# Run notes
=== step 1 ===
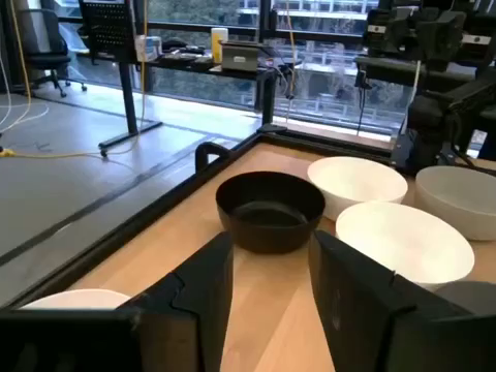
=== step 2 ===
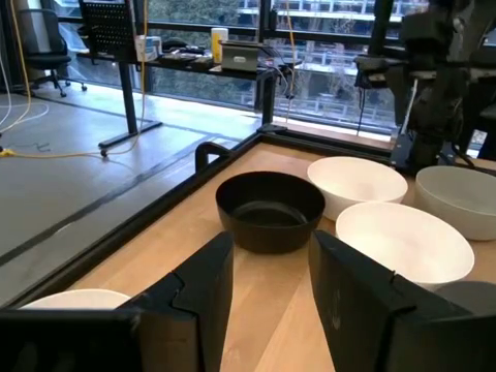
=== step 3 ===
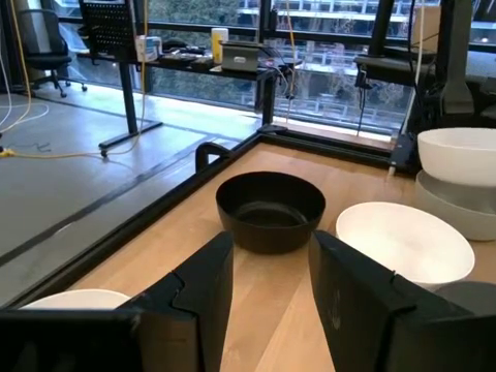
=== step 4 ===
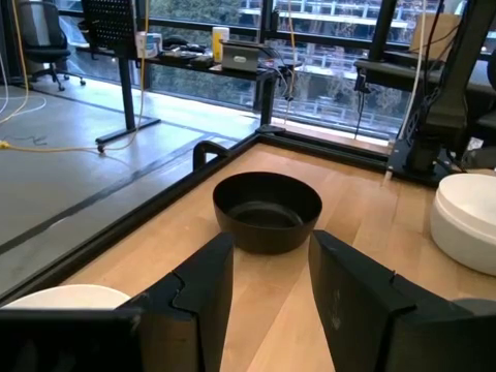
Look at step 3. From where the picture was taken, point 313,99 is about 3.28 metres away.
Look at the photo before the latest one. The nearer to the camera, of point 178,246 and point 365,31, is point 178,246.
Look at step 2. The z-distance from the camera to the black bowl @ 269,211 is 0.55 metres.
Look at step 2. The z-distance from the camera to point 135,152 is 2.86 metres.
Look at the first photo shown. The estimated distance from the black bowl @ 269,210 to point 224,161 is 0.19 metres.
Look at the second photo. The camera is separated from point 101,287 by 0.39 metres.
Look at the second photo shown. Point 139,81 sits 3.98 metres from the camera.
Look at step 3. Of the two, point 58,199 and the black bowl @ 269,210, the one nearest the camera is the black bowl @ 269,210.
